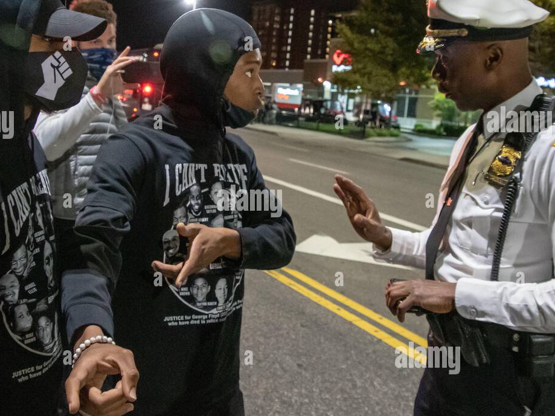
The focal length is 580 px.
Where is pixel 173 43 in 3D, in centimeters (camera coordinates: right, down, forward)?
(-33, -52, 187)

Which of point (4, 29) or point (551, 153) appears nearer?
point (4, 29)

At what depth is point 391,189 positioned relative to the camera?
12291mm

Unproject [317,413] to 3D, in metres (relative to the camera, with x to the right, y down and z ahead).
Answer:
(0.24, 1.22, 3.43)

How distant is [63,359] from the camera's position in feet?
5.83

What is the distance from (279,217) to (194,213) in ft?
1.08

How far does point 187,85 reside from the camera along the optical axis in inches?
74.7

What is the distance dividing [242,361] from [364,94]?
27.4 metres

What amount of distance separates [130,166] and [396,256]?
1.14 meters

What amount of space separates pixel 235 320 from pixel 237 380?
0.76 feet

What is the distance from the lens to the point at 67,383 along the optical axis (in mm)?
1223

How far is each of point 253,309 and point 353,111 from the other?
38401 millimetres

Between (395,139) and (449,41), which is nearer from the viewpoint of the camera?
(449,41)

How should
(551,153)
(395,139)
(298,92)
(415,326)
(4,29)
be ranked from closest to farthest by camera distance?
(4,29), (551,153), (415,326), (395,139), (298,92)

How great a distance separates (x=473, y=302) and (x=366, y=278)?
4.34 m

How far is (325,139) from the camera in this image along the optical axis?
2581cm

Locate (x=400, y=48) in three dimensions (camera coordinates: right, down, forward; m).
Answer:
(5.85, -7.61, 28.48)

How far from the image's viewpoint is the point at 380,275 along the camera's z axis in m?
6.25

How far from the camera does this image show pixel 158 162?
1.85 meters

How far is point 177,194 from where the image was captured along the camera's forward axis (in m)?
1.87

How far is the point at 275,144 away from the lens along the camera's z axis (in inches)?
843

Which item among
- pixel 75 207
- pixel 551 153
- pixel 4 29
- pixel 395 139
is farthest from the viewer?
pixel 395 139

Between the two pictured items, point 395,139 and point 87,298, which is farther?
point 395,139
